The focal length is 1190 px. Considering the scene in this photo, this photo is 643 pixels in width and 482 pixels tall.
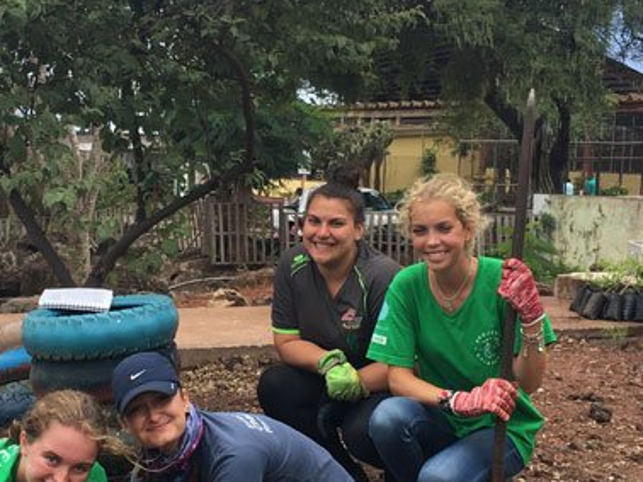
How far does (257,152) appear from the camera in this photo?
573 centimetres

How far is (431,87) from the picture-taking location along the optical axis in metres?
19.5

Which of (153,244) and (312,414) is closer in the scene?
(312,414)

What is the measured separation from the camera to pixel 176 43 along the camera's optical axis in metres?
5.48

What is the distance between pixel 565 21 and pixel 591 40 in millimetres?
431

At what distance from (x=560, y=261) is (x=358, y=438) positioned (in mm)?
9330

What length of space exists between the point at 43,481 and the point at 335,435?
5.62ft

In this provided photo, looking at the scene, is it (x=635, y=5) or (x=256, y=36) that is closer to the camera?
(x=256, y=36)

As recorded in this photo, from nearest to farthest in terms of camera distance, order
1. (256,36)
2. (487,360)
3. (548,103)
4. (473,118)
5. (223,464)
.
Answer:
(223,464), (487,360), (256,36), (548,103), (473,118)

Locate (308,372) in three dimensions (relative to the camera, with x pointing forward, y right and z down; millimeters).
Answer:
(4224, -46, 468)

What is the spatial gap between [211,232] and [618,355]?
28.7ft

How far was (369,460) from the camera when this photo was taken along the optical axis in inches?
160

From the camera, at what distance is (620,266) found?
28.6 ft

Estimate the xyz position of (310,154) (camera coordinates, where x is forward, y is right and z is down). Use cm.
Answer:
(607, -6, -44)

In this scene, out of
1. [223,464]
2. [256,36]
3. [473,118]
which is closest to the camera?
[223,464]

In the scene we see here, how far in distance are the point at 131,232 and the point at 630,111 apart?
69.0 ft

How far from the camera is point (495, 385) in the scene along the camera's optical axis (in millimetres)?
3441

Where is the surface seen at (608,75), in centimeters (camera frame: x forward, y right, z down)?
(2156, 504, -290)

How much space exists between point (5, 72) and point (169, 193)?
3.45ft

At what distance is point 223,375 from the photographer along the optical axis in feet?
21.0

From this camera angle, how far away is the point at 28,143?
519 centimetres

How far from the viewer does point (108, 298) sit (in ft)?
13.3

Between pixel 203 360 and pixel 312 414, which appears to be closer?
pixel 312 414
